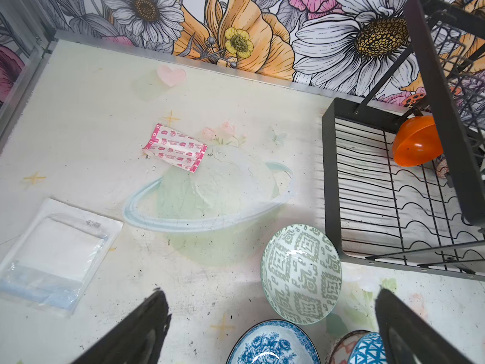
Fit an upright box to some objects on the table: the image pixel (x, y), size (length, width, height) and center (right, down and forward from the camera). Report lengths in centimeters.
1. green patterned bowl: [301, 272], [11.9, 11.3, 4.3], [8.5, 12.6, 31.2] cm

